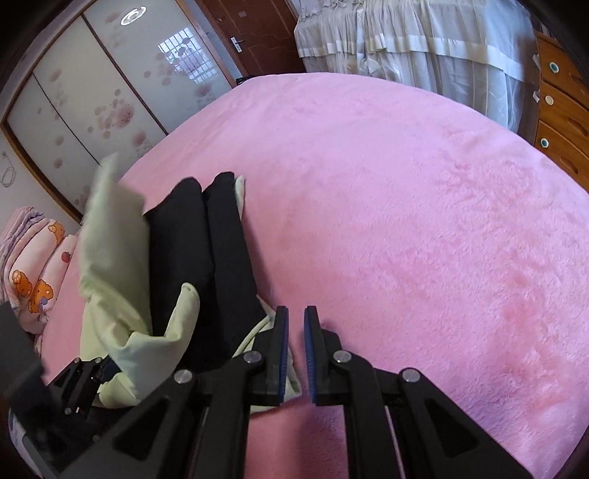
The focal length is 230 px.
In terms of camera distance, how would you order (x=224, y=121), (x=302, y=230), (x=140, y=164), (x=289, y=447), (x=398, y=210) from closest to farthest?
(x=289, y=447), (x=398, y=210), (x=302, y=230), (x=224, y=121), (x=140, y=164)

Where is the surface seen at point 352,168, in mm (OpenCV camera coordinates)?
(51, -78, 191)

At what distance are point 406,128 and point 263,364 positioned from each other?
0.256 m

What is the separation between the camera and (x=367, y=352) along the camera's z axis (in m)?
0.109

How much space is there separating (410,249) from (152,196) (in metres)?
0.501

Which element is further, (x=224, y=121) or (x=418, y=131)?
(x=224, y=121)

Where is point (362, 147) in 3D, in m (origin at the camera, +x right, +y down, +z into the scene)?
(0.068, -0.108, 0.204)

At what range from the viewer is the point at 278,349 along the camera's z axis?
0.082 m

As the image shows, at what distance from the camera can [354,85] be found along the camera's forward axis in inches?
12.33

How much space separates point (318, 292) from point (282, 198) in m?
0.104

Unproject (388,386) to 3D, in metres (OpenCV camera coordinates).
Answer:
(0.032, 0.046, 0.063)

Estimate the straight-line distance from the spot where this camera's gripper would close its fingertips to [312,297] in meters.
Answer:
0.017

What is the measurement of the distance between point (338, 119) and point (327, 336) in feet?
0.891

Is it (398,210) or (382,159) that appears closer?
(398,210)

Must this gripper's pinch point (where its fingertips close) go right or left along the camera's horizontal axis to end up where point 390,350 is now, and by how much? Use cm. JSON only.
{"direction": "right", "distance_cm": 4.9}

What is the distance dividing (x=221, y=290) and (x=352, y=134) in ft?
0.694

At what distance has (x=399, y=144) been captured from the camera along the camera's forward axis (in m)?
0.187

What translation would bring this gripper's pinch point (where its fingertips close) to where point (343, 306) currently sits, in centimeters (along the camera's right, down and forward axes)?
(2.7, -0.6, 0.0)

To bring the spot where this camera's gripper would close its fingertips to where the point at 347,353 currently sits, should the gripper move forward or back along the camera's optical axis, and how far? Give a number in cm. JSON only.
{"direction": "back", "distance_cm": 5.3}

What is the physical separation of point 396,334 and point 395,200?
0.097 m

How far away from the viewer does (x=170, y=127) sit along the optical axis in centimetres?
144.6

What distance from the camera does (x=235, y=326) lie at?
0.430 feet

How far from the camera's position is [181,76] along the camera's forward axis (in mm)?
1188

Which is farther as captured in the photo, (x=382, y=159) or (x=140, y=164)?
(x=140, y=164)

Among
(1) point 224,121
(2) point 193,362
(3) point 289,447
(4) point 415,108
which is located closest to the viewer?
(3) point 289,447

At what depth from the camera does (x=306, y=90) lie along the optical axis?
0.383 meters

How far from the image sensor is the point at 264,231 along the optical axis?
0.625 feet
